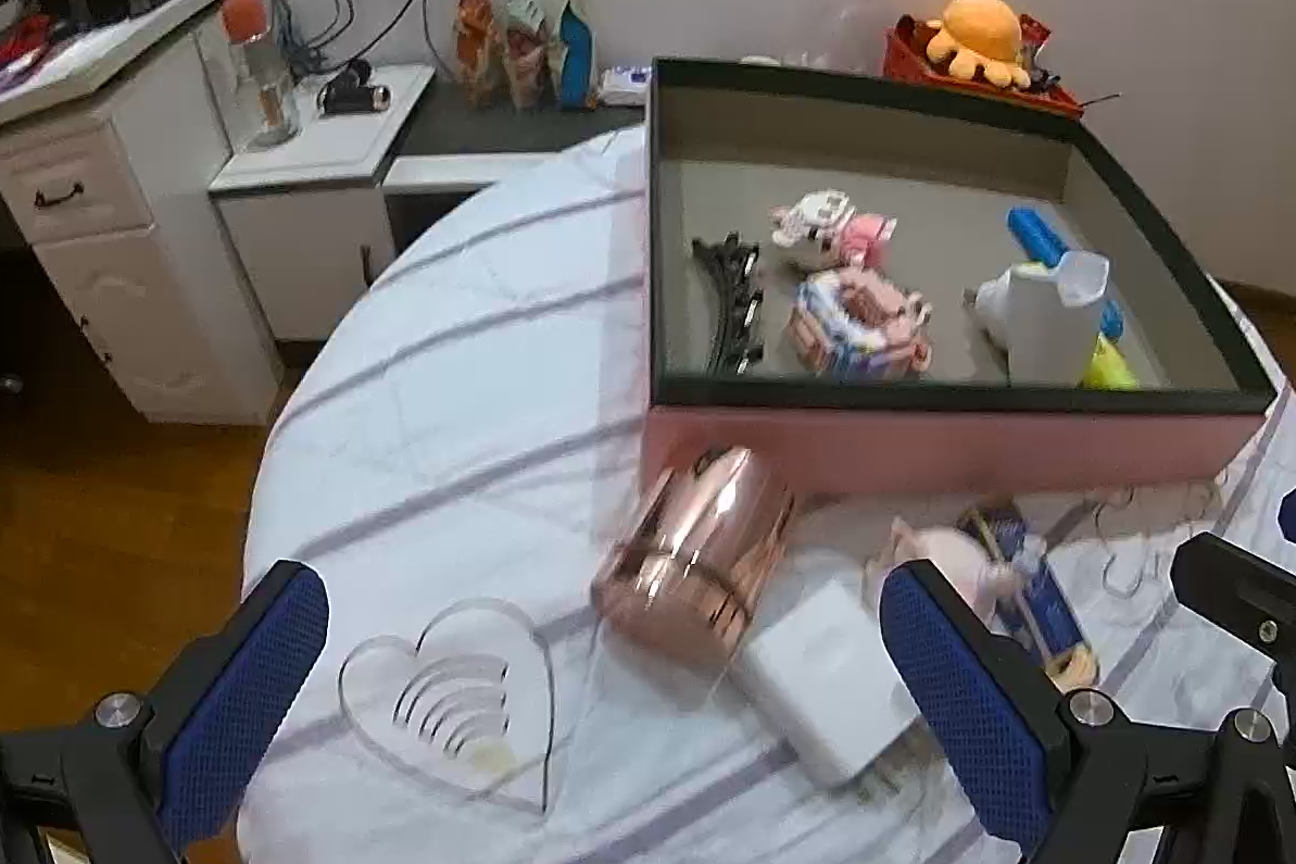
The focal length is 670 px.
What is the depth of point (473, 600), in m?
0.200
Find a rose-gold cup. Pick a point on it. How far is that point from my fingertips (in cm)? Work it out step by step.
Where the fingertips would meet: at (596, 547), depth: about 13.1 cm
Rose-gold cup: at (677, 587), depth: about 16.6 cm
Ahead = object depth - fingertip depth = 16.6 - 13.1 = 3.5 cm
Right of the fingertips: about 2.1 cm
Down from the fingertips: about 2.0 cm
Straight-line distance = sqrt(ahead^2 + right^2 + down^2) = sqrt(3.5^2 + 2.1^2 + 2.0^2) = 4.5 cm
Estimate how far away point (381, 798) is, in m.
0.157
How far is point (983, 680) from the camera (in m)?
0.072
